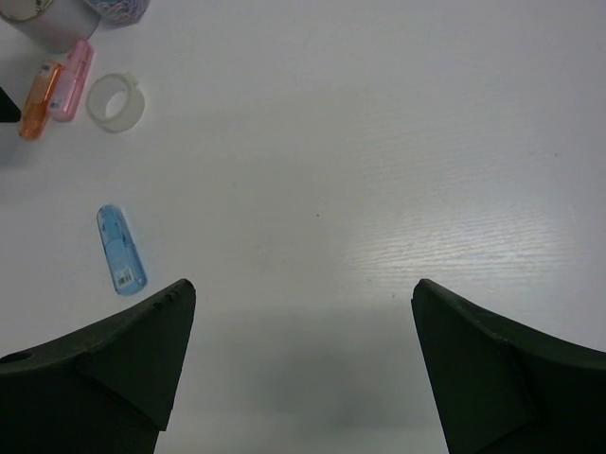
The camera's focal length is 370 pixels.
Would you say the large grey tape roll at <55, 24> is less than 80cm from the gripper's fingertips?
Yes.
